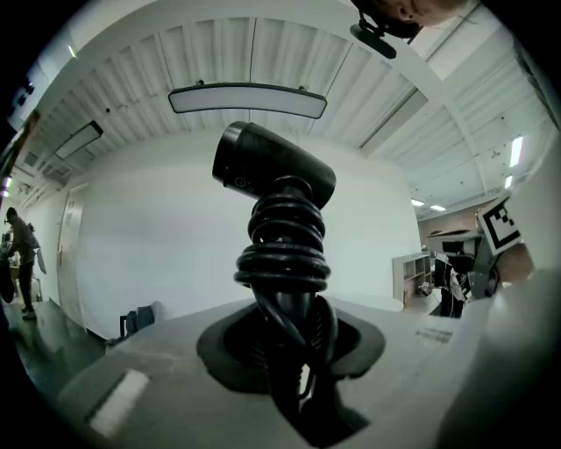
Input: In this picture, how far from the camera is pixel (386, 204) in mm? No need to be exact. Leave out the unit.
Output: 1460
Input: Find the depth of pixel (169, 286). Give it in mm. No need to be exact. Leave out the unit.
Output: 845
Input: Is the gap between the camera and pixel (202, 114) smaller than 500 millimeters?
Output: No
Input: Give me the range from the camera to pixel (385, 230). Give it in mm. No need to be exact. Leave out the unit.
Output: 1368
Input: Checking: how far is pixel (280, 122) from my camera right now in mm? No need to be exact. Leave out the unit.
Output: 1256
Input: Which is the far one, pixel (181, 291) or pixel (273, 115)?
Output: pixel (273, 115)
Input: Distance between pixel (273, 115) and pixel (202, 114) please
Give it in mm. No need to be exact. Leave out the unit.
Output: 771
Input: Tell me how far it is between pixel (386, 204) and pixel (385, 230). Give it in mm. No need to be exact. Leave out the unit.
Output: 361
